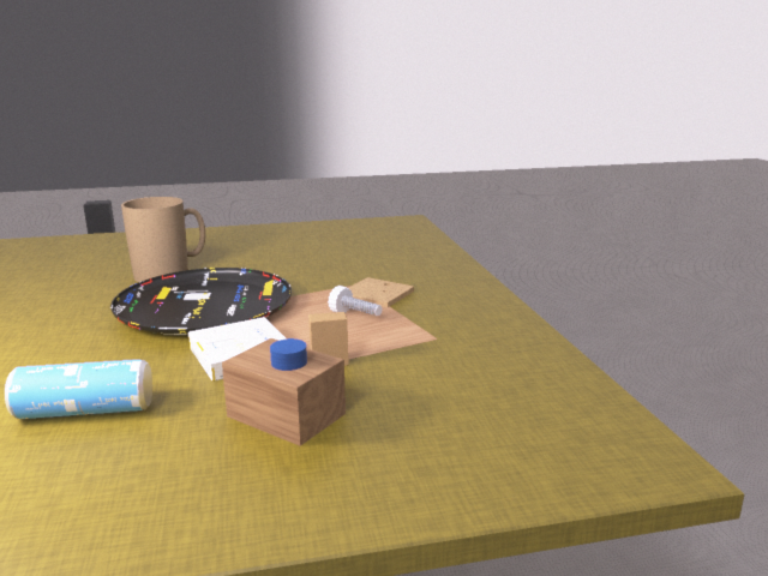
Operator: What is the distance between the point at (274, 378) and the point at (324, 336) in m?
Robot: 0.15 m
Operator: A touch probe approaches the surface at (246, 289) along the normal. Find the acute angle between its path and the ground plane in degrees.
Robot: 89 degrees
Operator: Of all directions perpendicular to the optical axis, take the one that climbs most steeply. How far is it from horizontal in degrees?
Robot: 70 degrees
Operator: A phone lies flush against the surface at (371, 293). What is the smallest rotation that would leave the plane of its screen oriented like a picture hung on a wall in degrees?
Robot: 88 degrees
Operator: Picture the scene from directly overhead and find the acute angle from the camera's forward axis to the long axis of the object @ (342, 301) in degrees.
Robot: 52 degrees
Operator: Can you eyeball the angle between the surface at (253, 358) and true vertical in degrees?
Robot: 90 degrees
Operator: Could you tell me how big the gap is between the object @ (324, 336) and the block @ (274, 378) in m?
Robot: 0.06 m
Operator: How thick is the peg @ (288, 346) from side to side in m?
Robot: 0.04 m
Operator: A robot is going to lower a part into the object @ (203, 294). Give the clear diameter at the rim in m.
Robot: 0.25 m
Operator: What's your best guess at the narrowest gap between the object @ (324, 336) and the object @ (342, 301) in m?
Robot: 0.11 m
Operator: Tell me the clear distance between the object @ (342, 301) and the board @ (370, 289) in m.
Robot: 0.03 m
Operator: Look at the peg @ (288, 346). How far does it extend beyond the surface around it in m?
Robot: 0.02 m
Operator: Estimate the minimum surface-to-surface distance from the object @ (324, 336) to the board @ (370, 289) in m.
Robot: 0.17 m
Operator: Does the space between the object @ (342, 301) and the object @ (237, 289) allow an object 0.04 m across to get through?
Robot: yes
